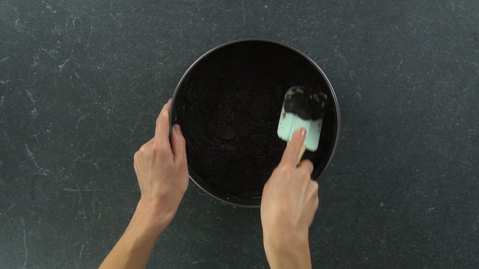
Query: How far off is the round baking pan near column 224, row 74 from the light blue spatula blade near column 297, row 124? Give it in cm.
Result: 12.7
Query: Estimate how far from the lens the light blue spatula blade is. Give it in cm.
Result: 64.0
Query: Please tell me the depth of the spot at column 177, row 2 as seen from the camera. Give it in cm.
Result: 69.8
